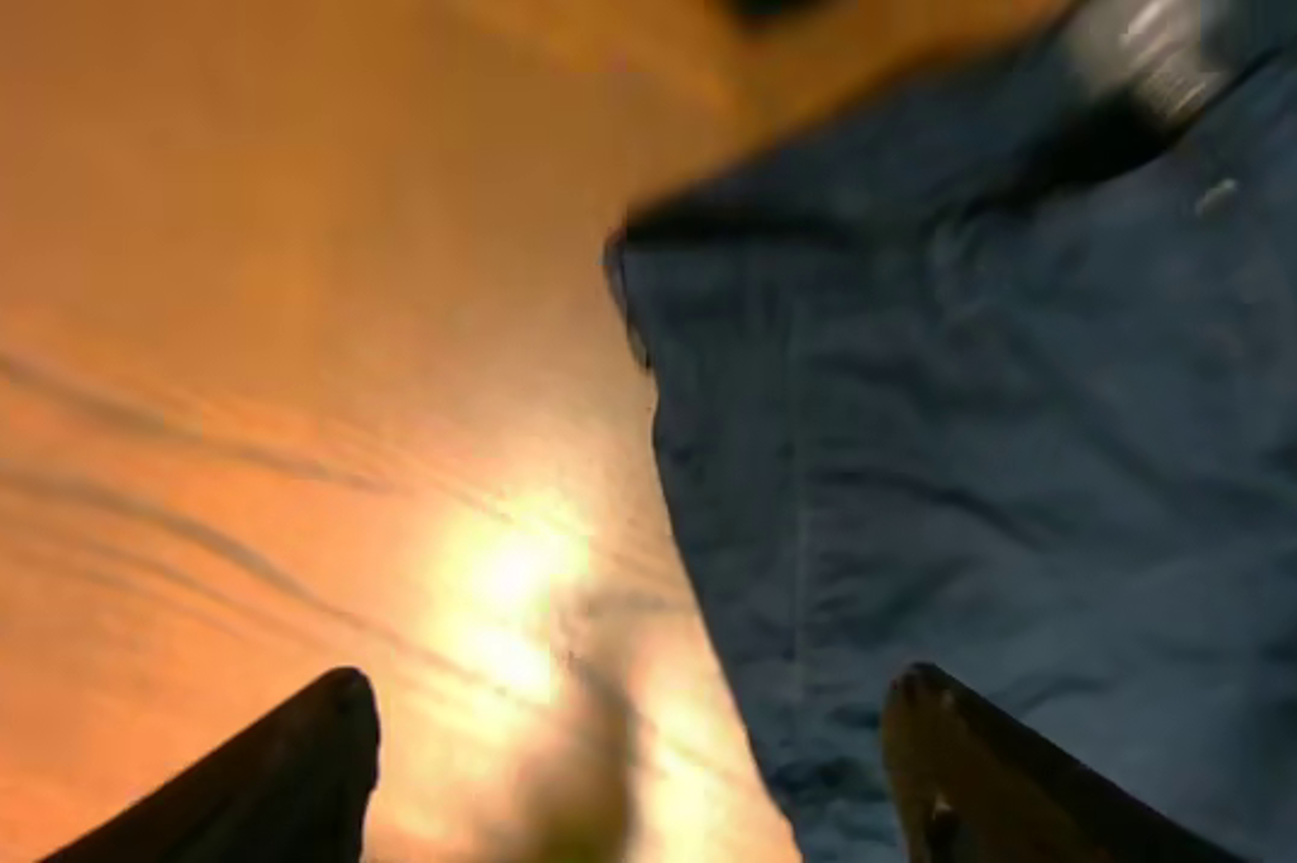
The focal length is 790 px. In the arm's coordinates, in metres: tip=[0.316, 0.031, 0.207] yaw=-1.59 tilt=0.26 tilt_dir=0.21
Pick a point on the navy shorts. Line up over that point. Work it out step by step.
Navy shorts: at (1013, 430)
Spot straight below the gripper: (663, 405)
Error right in the image ≈ 0.136 m
Error up in the image ≈ -0.006 m
Image right, in the arm's axes = (cos(yaw), sin(yaw)) = (cos(-1.59), sin(-1.59)) = (-0.019, -1.000)
Image up, in the arm's axes = (-sin(yaw), cos(yaw)) = (1.000, -0.019)
Move = error right × image right + error up × image up = 0.136 × (-0.019, -1.000) + (-0.006) × (1.000, -0.019) = (-0.009, -0.136) m
Goal = tip + move = (0.316, 0.031) + (-0.009, -0.136) = (0.307, -0.105) m
Distance to move = √((-0.009)² + (-0.136)²) = 0.136 m
Lined up already (within 0.02 m)? 0.136 ≥ 0.02, so no
